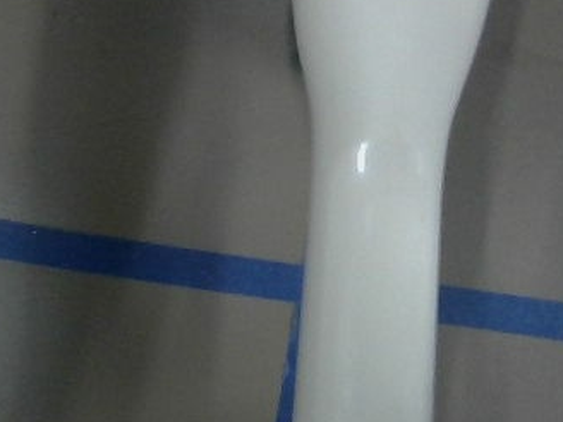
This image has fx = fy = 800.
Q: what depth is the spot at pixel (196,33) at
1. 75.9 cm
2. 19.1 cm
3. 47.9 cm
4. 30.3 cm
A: 2
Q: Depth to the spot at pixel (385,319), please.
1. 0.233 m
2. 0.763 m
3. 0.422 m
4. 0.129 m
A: 4
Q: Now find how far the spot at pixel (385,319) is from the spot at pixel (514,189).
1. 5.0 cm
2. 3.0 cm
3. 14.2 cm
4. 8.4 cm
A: 4
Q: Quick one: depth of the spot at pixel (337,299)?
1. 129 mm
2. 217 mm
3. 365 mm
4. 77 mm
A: 1
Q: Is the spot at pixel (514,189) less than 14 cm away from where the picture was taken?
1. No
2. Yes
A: 1
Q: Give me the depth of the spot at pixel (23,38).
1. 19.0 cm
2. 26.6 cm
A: 1
